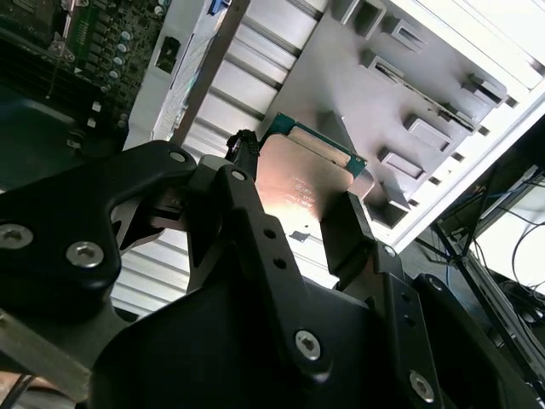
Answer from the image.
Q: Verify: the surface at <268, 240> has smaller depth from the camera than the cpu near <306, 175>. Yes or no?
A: yes
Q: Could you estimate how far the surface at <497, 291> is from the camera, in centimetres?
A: 112.5 centimetres
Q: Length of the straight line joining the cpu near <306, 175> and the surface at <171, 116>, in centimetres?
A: 17.7 centimetres
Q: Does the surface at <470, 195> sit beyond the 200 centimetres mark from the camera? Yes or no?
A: no
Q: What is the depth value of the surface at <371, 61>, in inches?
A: 12.8 inches
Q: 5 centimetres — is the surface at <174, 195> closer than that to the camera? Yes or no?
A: no
